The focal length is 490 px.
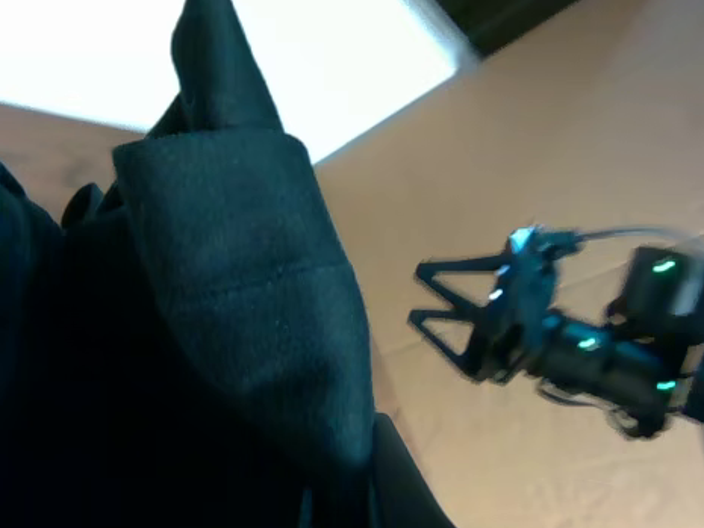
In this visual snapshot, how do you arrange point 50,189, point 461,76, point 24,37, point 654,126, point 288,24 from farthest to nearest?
point 461,76, point 654,126, point 288,24, point 50,189, point 24,37

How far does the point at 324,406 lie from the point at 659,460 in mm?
974

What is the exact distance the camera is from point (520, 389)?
932mm

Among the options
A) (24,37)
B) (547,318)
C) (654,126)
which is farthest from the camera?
(654,126)

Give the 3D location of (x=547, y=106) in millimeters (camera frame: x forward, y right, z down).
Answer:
(881, 342, -277)

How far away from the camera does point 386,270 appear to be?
1005mm

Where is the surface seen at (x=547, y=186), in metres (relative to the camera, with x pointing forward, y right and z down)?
(0.885, 0.343, -0.136)

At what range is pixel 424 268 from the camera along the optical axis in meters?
0.395

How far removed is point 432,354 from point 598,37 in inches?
25.06

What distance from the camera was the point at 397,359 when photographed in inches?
40.18

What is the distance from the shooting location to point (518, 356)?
386 millimetres

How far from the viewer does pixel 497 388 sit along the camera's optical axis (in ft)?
3.120

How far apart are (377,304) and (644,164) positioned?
0.530 m

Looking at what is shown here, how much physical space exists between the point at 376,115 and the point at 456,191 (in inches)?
9.03

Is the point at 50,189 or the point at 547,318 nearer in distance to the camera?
the point at 547,318

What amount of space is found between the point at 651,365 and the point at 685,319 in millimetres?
40

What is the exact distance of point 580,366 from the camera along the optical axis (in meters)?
0.381

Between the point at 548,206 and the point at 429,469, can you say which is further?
the point at 429,469

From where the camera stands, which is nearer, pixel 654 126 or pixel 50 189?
pixel 50 189

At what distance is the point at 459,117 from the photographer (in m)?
0.937

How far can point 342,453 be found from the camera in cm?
7.1

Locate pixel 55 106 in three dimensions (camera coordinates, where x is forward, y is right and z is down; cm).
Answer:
(57.8, -36.2, -19.2)

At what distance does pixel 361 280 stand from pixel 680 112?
618 mm
